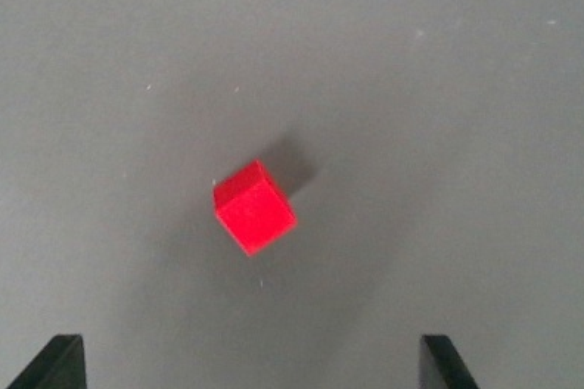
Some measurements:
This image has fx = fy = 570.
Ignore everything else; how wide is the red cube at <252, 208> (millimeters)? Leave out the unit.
36
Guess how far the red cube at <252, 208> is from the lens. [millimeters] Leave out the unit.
318
